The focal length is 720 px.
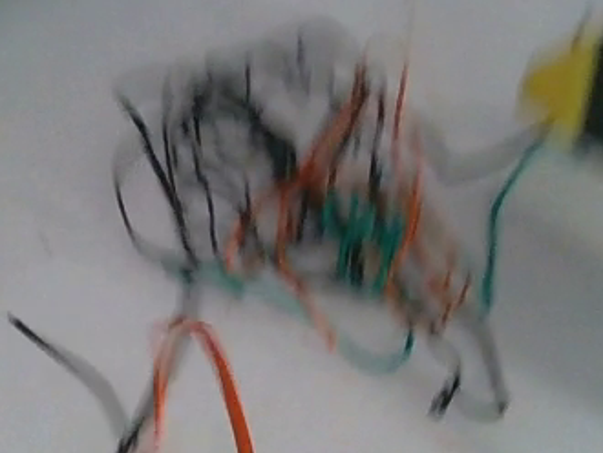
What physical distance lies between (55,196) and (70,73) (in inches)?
2.33

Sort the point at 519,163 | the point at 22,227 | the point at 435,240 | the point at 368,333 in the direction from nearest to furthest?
1. the point at 22,227
2. the point at 368,333
3. the point at 435,240
4. the point at 519,163

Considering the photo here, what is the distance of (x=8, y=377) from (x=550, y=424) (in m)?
0.233

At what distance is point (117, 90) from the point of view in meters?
0.323

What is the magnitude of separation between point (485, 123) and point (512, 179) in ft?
0.102

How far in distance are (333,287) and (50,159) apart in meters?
0.136

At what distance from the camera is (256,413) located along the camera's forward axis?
0.967 feet

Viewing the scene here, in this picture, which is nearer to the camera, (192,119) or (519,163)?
(192,119)

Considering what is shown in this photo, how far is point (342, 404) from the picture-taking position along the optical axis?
1.000 feet

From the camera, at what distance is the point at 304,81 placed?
0.346 m

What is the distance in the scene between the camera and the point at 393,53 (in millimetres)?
362

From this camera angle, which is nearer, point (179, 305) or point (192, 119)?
point (179, 305)

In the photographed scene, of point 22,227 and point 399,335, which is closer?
point 22,227

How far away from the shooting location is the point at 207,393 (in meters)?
0.293

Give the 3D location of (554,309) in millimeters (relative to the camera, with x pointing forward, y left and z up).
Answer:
(341, -116, -39)

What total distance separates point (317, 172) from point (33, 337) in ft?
0.468

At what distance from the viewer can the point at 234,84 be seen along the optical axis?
0.337 meters

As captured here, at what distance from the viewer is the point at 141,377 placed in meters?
0.288

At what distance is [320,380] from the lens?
0.305 metres

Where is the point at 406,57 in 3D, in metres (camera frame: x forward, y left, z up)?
(0.363, -0.051, 0.084)

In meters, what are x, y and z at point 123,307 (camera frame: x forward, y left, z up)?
(0.295, 0.074, -0.034)

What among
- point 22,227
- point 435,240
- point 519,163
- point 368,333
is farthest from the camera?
point 519,163

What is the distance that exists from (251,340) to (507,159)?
0.156 m
